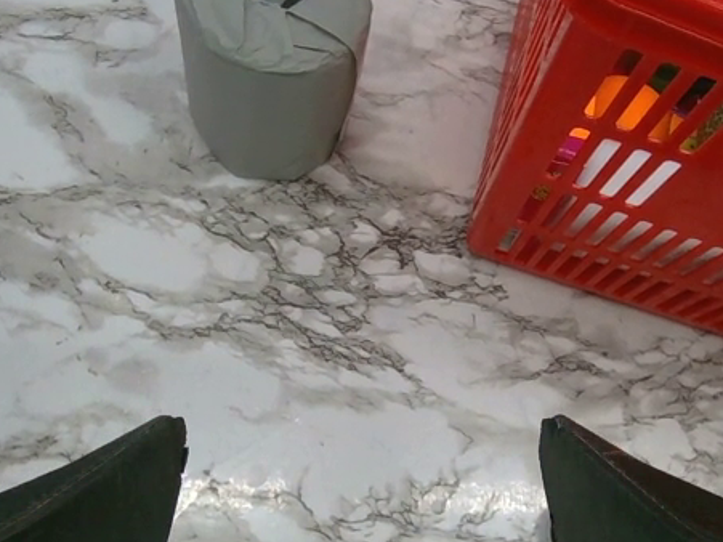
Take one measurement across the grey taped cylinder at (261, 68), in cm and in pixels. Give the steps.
True size ~ 9.8 cm
Opposite edges: (185, 68), (358, 68)
Apparent size = 358 - 185 = 173 px
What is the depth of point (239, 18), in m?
0.31
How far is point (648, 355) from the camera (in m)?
0.43
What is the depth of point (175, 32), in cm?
44.1
